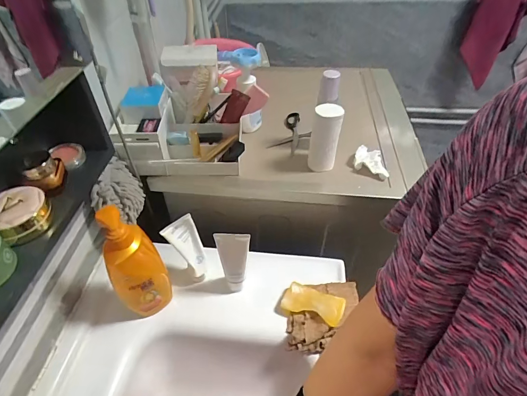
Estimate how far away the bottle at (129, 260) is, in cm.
52.6
